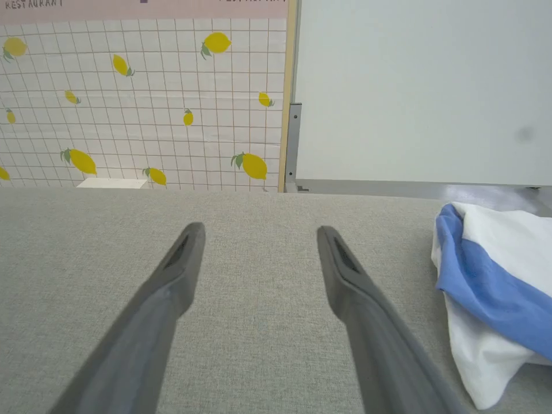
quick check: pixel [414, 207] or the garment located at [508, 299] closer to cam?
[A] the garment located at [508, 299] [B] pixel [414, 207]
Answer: A
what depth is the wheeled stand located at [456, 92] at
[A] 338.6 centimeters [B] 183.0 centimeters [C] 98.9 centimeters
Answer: C
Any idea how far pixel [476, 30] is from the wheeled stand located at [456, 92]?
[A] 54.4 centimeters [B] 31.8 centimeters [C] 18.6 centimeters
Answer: C
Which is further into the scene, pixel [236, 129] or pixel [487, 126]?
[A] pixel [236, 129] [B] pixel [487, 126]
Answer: B
